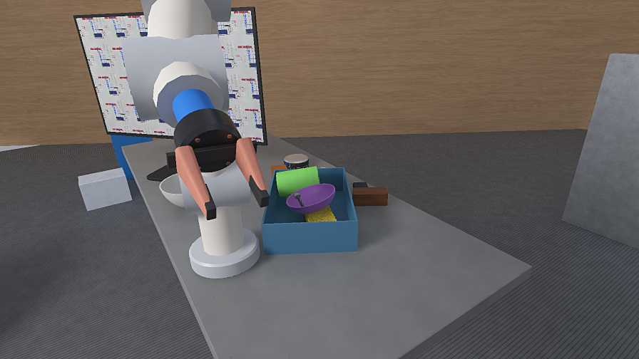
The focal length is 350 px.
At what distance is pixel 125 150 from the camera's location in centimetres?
142.9

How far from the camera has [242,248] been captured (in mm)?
713

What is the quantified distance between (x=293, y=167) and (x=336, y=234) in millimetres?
475

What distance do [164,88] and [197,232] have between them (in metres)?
0.50

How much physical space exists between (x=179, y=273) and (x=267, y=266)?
0.576 ft

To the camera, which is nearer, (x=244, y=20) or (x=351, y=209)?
(x=351, y=209)

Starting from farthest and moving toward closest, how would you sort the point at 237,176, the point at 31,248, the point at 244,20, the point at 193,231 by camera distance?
1. the point at 31,248
2. the point at 244,20
3. the point at 193,231
4. the point at 237,176

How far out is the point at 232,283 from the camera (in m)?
0.67

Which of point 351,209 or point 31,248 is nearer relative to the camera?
point 351,209

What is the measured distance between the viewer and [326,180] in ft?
3.31

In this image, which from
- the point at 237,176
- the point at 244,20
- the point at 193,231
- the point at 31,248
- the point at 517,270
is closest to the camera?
the point at 237,176

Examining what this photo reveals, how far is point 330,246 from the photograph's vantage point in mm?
747

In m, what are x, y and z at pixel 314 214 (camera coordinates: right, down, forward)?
(-0.011, 0.085, 0.839)

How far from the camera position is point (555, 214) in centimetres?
241.8

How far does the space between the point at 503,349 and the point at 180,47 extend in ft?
5.31

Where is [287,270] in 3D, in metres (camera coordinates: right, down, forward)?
(-0.064, 0.182, 0.702)

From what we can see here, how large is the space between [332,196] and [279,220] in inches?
6.21

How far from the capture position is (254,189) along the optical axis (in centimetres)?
36.1

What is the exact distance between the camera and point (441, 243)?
770 mm

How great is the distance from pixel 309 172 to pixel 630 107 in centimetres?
200.5

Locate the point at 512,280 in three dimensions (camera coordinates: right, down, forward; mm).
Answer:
(363, 190, 659)

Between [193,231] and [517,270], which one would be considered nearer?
[517,270]

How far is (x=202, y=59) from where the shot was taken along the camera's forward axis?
1.471ft
